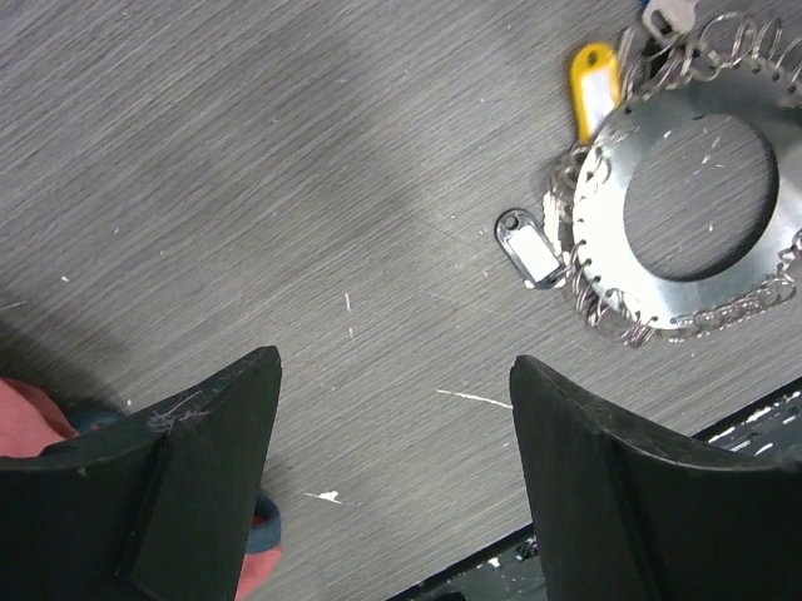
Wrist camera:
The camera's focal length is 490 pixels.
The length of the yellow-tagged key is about 3.6 centimeters.
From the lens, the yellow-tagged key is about 22.6 centimeters away.
